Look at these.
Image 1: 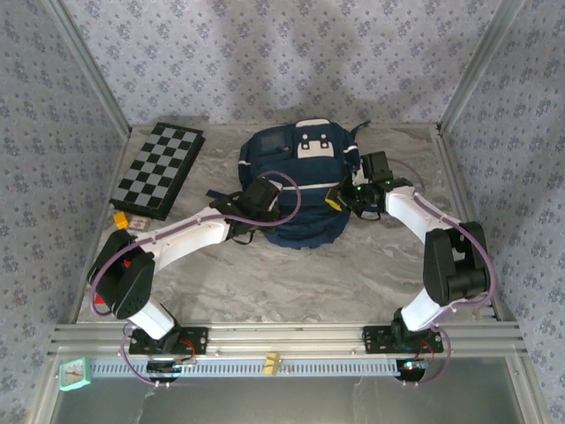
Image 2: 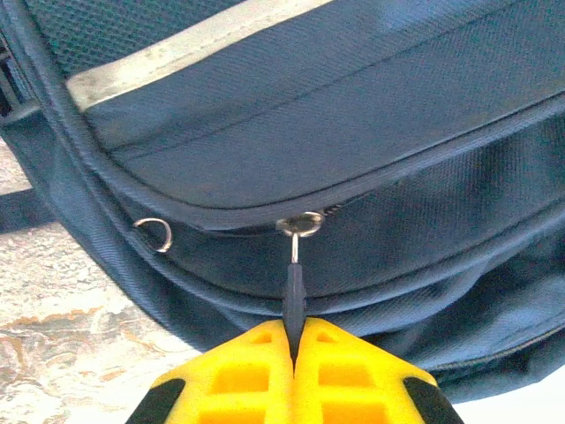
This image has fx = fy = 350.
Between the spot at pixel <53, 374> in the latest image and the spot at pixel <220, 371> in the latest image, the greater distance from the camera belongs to the spot at pixel <53, 374> in the latest image.
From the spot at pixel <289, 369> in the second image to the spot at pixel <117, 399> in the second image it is 162mm.
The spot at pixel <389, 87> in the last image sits 94mm from the camera.
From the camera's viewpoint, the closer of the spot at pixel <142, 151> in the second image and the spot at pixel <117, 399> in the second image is the spot at pixel <142, 151> in the second image.
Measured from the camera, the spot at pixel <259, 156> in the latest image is 95mm away.
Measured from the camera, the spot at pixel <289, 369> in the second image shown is 67mm away.
